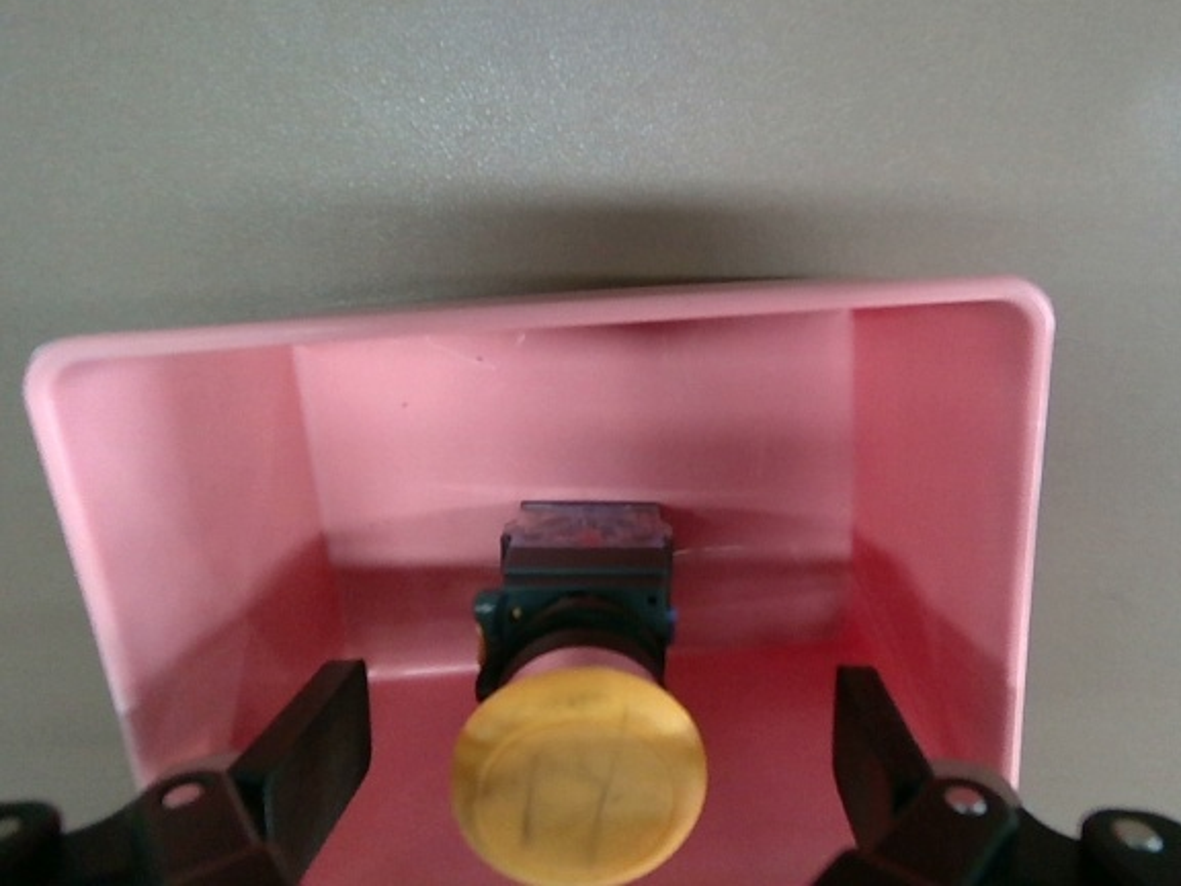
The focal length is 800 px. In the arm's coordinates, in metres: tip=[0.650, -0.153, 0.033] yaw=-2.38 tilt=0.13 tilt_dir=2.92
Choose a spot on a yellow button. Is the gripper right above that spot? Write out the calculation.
Yellow button: pixel (577, 784)
Spot straight below the gripper: (609, 685)
Error right in the image ≈ -0.005 m
Error up in the image ≈ 0.013 m, after correcting for the viewing angle (in raw pixels, the point is below the landing spot)
Image right, in the arm's axes = (cos(yaw), sin(yaw)) = (cos(-2.38), sin(-2.38)) = (-0.724, -0.690)
Image up, in the arm's axes = (-sin(yaw), cos(yaw)) = (0.690, -0.724)
Move = error right × image right + error up × image up = -0.005 × (-0.724, -0.690) + 0.013 × (0.690, -0.724) = (0.013, -0.006) m
New position = tip + move = (0.650, -0.153) + (0.013, -0.006) = (0.663, -0.159) m
Distance to move = √(0.013² + (-0.006)²) = 0.014 m
Lined up (within 0.02 m)? 0.014 < 0.02, so yes
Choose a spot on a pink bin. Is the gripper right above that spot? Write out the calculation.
Pink bin: pixel (944, 497)
Spot straight below the gripper: (609, 685)
Error right in the image ≈ 0.066 m
Error up in the image ≈ 0.040 m
Image right, in the arm's axes = (cos(yaw), sin(yaw)) = (cos(-2.38), sin(-2.38)) = (-0.724, -0.690)
Image up, in the arm's axes = (-sin(yaw), cos(yaw)) = (0.690, -0.724)
Move = error right × image right + error up × image up = 0.066 × (-0.724, -0.690) + 0.040 × (0.690, -0.724) = (-0.020, -0.074) m
New position = tip + move = (0.650, -0.153) + (-0.020, -0.074) = (0.630, -0.227) m
Distance to move = √((-0.020)² + (-0.074)²) = 0.077 m
Lined up (within 0.02 m)? 0.077 ≥ 0.02, so no
